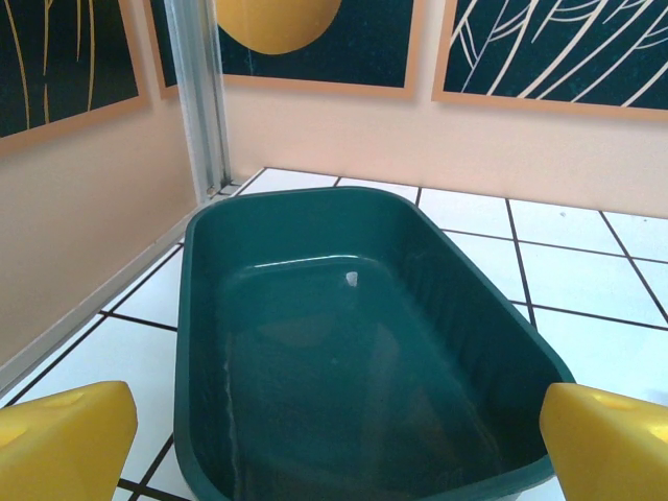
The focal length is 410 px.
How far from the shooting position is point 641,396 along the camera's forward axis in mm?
246

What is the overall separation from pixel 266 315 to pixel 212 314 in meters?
0.039

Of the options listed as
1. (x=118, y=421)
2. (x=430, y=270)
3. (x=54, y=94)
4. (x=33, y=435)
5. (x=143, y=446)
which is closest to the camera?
(x=33, y=435)

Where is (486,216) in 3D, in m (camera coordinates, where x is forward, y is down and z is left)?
(0.440, -0.039, -0.165)

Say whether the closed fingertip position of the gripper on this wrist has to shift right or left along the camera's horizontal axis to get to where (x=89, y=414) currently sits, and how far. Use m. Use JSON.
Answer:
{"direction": "left", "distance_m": 0.048}

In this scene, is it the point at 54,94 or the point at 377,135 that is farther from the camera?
the point at 377,135

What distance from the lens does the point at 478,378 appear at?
235mm

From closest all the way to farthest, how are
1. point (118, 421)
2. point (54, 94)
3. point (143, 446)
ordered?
point (118, 421), point (143, 446), point (54, 94)

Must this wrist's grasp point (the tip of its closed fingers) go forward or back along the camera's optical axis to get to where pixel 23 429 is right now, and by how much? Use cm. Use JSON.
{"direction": "back", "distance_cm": 2.4}

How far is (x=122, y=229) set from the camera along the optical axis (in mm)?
409

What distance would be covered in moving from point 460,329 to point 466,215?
21.7cm

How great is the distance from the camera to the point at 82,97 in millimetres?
345

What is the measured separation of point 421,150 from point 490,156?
7.6cm

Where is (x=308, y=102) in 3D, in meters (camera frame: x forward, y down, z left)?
(0.482, -0.176, 0.028)

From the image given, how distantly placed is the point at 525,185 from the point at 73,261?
0.465 m

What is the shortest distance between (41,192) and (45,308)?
9.4 cm

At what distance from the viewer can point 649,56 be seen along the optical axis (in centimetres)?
37.9

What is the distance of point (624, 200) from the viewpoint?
446 millimetres

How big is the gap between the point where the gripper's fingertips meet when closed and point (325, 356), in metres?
0.175

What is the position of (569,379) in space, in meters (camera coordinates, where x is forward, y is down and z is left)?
(0.174, 0.054, -0.101)

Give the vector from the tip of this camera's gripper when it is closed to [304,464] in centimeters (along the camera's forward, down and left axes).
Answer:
(11.1, 7.2, 1.5)

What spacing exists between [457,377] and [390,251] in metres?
0.122

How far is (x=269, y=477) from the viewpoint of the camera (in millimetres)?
199

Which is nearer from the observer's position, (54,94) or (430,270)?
(430,270)

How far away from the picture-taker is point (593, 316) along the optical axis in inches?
12.06

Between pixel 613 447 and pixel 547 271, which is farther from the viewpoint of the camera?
pixel 547 271

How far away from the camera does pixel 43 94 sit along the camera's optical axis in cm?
30.9
